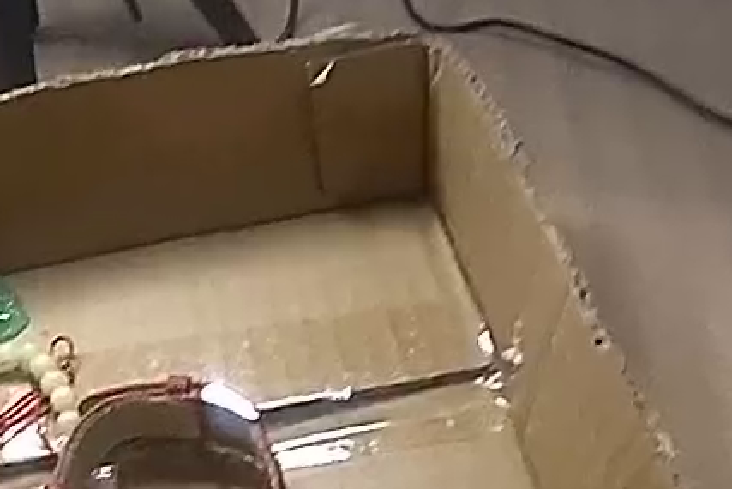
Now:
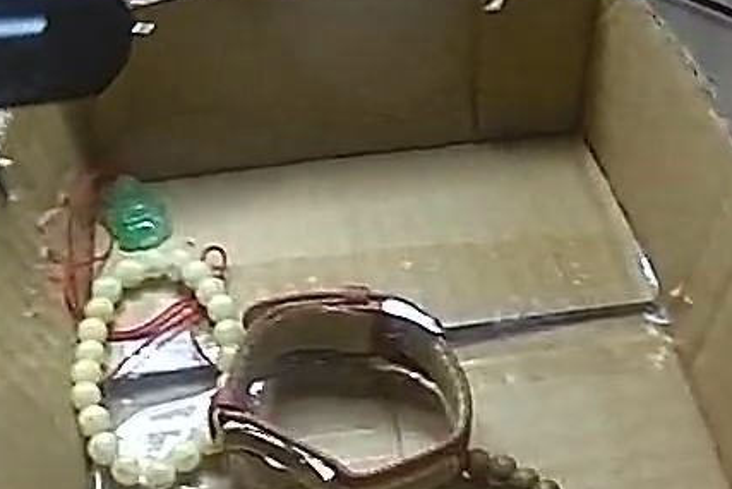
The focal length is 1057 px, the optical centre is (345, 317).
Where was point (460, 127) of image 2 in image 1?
[306, 199]
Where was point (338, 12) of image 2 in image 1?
[167, 98]
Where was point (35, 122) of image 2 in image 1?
out of view
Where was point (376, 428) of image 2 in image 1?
out of view
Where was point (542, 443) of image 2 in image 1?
out of view
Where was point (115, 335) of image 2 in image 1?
out of view
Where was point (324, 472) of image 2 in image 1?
out of view
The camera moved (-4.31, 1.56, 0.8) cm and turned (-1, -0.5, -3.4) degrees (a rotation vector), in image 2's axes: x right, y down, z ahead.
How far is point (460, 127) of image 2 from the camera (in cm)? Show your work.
Match in image 1: (306, 199)
Lens distortion: small
Corrected for the turn = (306, 199) rotated by (1, 0.5, 3.4) degrees = (323, 178)
Disparity in x = 323 − 460 = -137 px
Pixels from centre = 323 − 345 = -22 px
Depth = (focal length × move right − pixels from centre × move ahead) / disparity = (1057 × (-4.31) − (-22) × 0.8) / (-137) = (-4555.67 − (-17.6)) / (-137) = -4538.07 / (-137) = 33.1 cm
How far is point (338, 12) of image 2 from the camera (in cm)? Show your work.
Match in image 1: (167, 98)
Lens distortion: too large to triangulate
Estimated depth ≈ 29.5 cm
